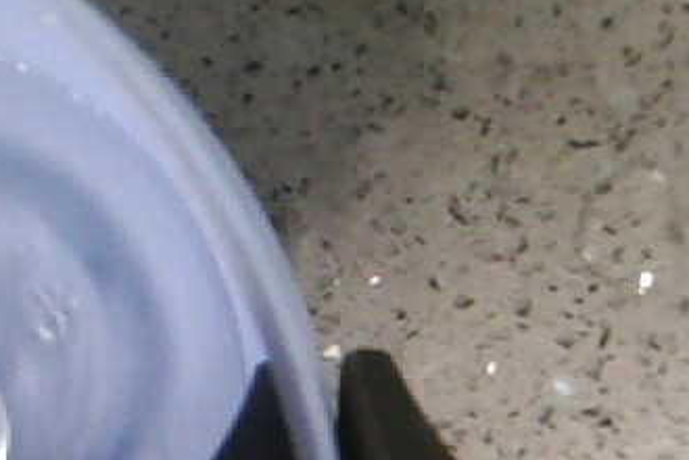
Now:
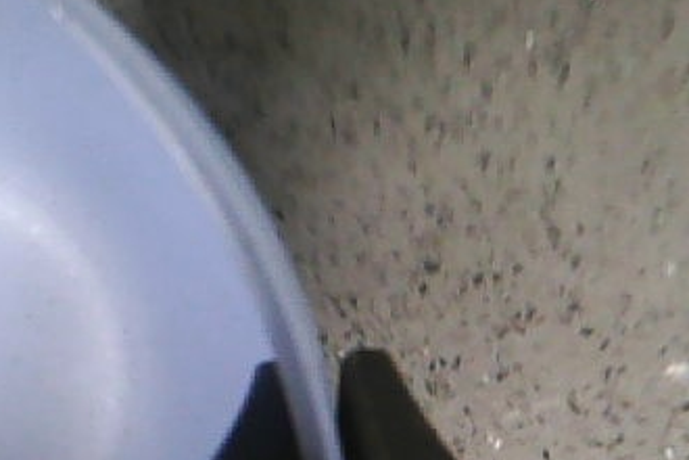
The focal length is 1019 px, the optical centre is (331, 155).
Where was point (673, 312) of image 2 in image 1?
[567, 69]
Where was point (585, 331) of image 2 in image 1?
[458, 115]
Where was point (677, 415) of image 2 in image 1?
[592, 201]
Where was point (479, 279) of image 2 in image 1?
[312, 72]
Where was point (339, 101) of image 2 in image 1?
out of view
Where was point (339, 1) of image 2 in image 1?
out of view
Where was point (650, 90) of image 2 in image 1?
out of view
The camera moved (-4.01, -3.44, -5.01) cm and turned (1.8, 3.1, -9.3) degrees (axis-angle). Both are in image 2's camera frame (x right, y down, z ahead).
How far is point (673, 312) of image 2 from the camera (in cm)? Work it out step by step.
Same point in image 1: (567, 69)
Lens distortion: small
Without the rotation = (567, 69) rotated by (-1.8, -3.1, 9.3) degrees = (518, 136)
Parallax in y = 136 − 312 = -176 px
Pixels from centre = 136 − 155 = -19 px
Depth = (focal length × move down − pixels from centre × move ahead) / parallax = (1019 × (-3.44) − (-19) × (-5.01)) / (-176) = (-3505.36 − 95.19) / (-176) = -3600.55 / (-176) = 20.5 cm
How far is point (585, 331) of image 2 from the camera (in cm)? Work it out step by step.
Same point in image 1: (458, 115)
Lens distortion: small
Without the rotation = (458, 115) rotated by (-1.8, -3.1, 9.3) degrees = (405, 164)
Parallax in x = 405 − 585 = -180 px
Pixels from centre = 405 − 331 = 74 px
Depth = (focal length × move right − pixels from centre × move ahead) / parallax = (1019 × (-4.01) − 74 × (-5.01)) / (-180) = (-4086.19 − (-370.74)) / (-180) = -3715.45 / (-180) = 20.6 cm
